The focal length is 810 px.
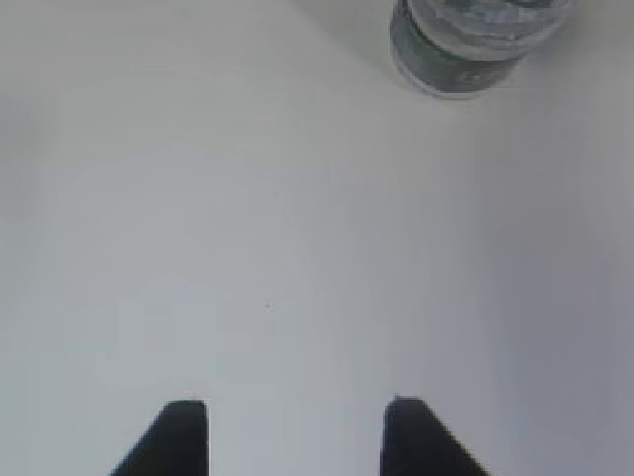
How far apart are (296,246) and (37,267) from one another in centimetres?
12.7

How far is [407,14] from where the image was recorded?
1.047 ft

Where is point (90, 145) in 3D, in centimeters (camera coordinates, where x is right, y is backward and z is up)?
(-11.0, -39.3, 4.5)

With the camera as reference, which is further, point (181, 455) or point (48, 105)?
point (48, 105)

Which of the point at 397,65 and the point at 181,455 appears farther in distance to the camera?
the point at 397,65

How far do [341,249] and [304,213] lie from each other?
25mm

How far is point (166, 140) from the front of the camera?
392mm

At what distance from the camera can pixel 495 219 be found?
38.9cm

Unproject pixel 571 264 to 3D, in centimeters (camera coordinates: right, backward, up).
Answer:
(11.8, -38.7, -1.2)

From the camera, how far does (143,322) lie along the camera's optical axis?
15.36 inches

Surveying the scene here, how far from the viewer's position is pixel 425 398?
1.268ft

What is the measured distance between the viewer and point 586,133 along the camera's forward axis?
389mm

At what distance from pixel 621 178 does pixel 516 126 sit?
53mm

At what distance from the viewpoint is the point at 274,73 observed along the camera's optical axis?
0.392 m

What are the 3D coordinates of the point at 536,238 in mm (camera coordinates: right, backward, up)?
(103, -388, 0)

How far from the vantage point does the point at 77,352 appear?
0.390 m

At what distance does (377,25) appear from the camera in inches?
15.44

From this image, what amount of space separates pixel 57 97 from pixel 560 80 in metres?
0.240

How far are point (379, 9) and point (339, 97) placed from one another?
0.046m

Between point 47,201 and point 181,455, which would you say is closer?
point 181,455

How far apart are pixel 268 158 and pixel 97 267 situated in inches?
3.88
